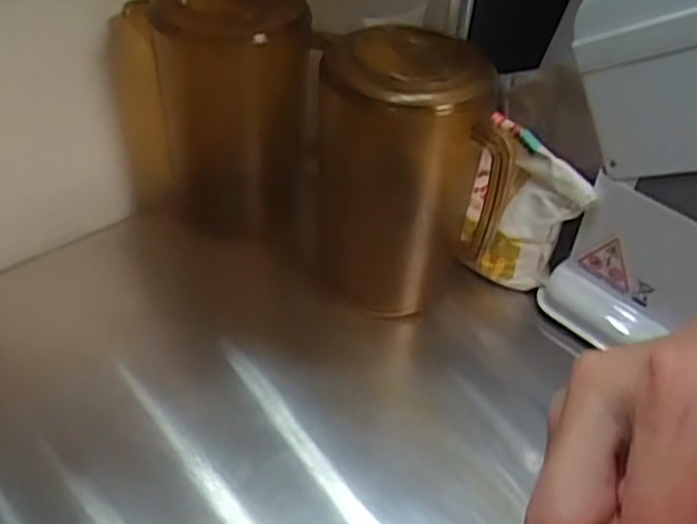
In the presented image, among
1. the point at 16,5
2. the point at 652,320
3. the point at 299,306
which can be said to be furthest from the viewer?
the point at 299,306

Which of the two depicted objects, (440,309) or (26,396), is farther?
(26,396)

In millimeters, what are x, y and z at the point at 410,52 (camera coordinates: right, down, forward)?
(65, -219, 769)

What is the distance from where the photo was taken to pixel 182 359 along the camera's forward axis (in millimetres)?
1128

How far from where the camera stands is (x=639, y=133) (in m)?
0.73

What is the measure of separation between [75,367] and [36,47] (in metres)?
0.46

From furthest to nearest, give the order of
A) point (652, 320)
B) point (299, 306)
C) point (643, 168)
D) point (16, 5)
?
1. point (299, 306)
2. point (16, 5)
3. point (652, 320)
4. point (643, 168)

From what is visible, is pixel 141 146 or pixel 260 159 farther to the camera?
pixel 141 146

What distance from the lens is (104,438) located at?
4.018ft

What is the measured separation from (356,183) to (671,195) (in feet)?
1.06

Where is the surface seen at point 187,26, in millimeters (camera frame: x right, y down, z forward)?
(-183, -267, 834)

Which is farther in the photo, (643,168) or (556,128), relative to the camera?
(556,128)

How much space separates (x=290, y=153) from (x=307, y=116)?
66 millimetres

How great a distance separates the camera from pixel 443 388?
2.929 ft

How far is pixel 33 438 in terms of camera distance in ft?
3.74

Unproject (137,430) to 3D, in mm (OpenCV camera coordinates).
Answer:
(-354, 282, 1232)

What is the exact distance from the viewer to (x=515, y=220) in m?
0.87

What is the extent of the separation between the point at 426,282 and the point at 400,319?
55 millimetres

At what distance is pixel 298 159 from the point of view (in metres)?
0.99

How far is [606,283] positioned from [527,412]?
189 mm

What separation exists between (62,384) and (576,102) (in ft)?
2.77

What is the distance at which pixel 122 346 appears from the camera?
108.8 cm

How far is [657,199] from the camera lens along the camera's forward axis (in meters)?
0.76
